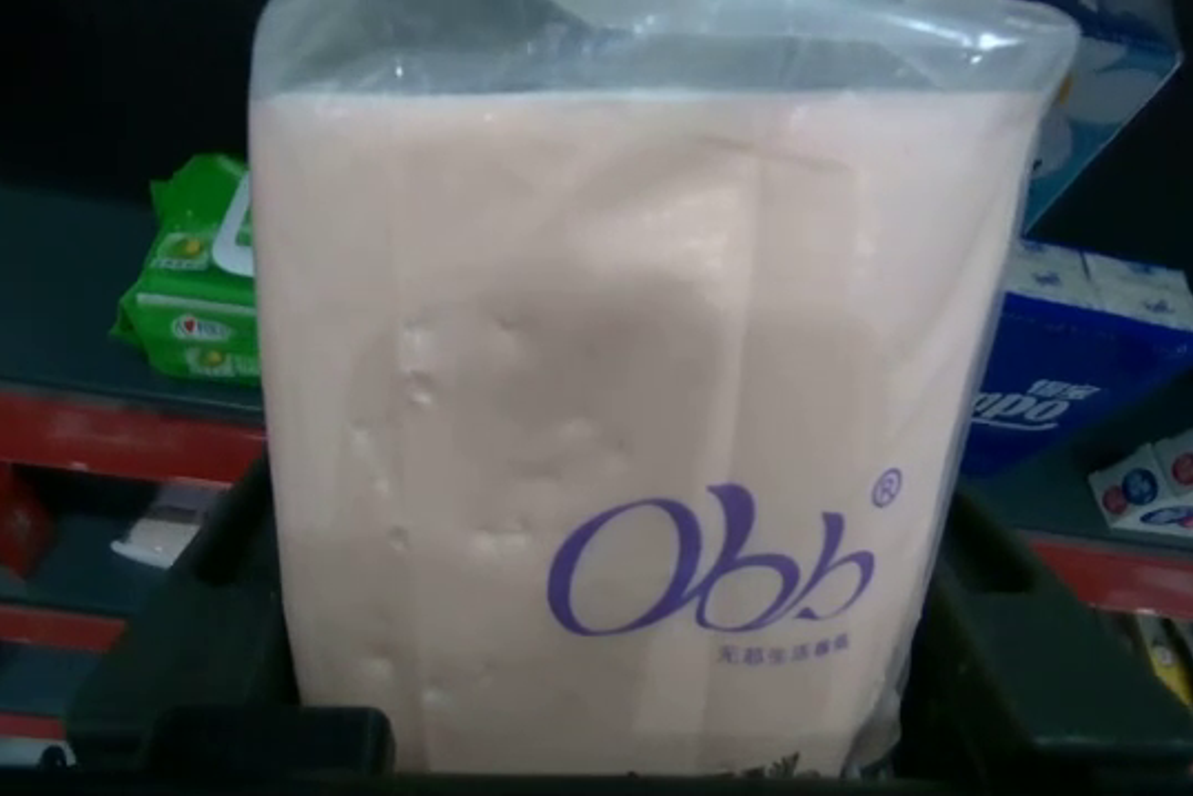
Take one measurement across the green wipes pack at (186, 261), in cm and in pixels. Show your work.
Real span ≈ 11.2 cm
Edges: (186, 165), (186, 378)
Apparent span = 378 − 165 = 213 px
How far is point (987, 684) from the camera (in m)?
0.070
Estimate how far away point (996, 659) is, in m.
0.071
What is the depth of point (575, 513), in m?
0.066
